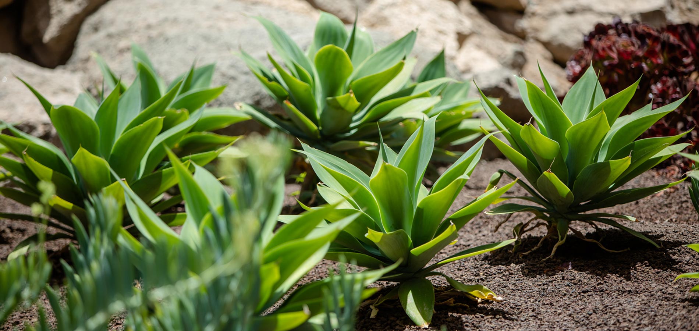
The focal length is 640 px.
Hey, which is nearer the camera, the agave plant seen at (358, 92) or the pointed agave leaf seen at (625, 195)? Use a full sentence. In the depth comparison of the agave plant seen at (358, 92) and the pointed agave leaf seen at (625, 195), the closer one is the pointed agave leaf.
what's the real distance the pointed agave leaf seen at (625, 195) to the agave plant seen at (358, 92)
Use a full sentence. distance from the pointed agave leaf seen at (625, 195) to the agave plant seen at (358, 92) is roughly 0.69 m
